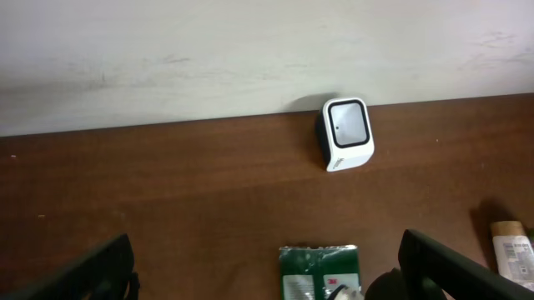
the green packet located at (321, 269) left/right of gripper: Right
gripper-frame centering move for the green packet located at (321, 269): Right by 4 in, then down by 12 in
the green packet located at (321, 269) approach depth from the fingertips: 10 in
